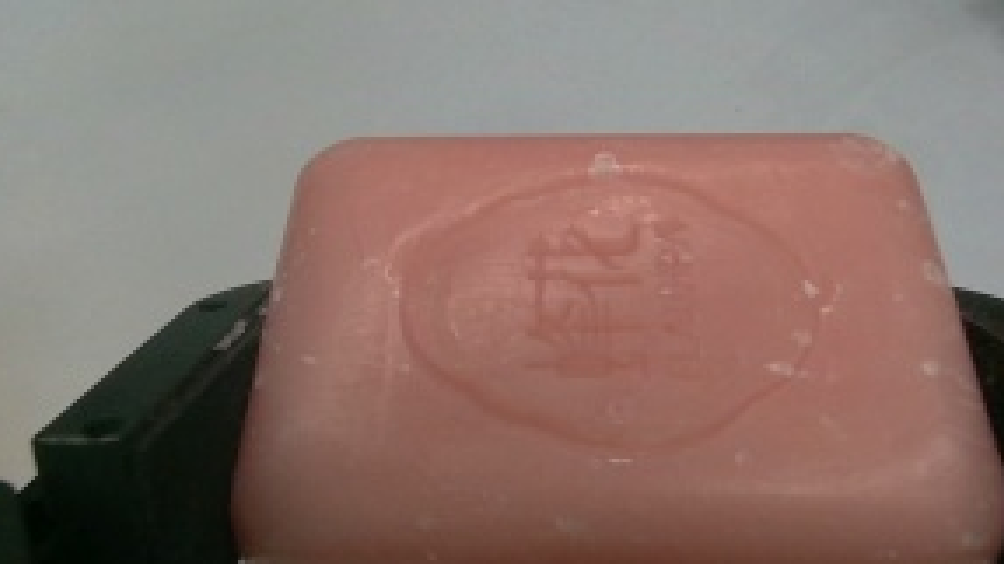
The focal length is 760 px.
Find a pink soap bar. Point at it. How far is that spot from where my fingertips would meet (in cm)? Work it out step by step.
Where the fingertips would meet: pixel (589, 331), depth ≈ 11.4 cm
Pink soap bar: pixel (613, 394), depth ≈ 7.3 cm
Ahead = object depth − fingertip depth = 7.3 − 11.4 = -4.1 cm
Right of the fingertips ≈ -0.1 cm
Down from the fingertips ≈ 0.3 cm
Total distance = √(ahead² + right² + down²) = √((-4.1)² + (-0.1)² + 0.3²) = 4.1 cm
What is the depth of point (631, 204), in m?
0.083
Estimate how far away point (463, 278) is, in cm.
8.0
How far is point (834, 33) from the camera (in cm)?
21.6
